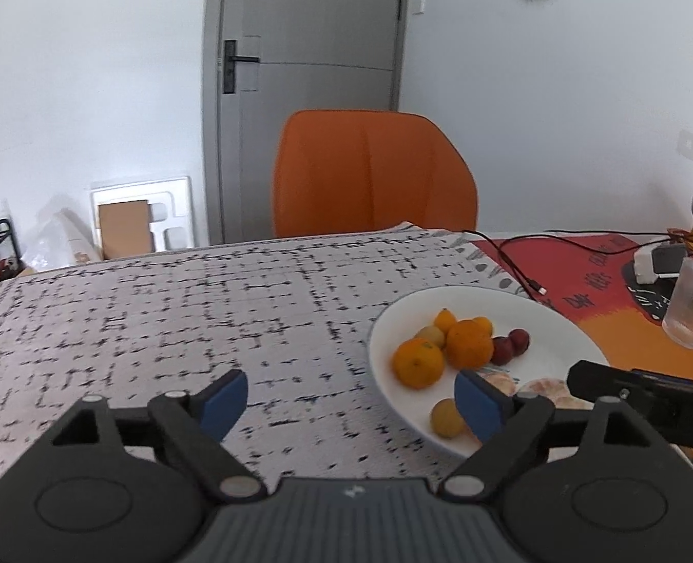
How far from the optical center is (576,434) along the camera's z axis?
3.13 inches

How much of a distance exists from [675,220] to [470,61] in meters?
0.891

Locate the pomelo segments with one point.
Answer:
(547, 388)

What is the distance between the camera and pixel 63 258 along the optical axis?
48.30 inches

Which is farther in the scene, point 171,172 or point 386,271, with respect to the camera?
point 171,172

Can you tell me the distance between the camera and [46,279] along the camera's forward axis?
0.389 meters

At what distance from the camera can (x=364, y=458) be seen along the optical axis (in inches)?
9.14

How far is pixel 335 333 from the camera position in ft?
1.131

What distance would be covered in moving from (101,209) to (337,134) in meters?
1.218

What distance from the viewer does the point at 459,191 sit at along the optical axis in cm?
81.9

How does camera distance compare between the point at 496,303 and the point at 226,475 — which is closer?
the point at 226,475

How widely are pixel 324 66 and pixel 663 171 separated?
1370 millimetres

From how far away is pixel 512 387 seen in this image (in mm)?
254

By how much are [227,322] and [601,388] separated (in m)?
0.308

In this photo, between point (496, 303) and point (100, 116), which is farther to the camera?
point (100, 116)

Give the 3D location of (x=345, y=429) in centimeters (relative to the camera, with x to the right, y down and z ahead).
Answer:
(-0.1, 10.3, 25.3)

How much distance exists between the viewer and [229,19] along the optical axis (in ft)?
4.068

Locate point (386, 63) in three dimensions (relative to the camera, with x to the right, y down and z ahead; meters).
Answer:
(0.181, -1.001, 1.551)
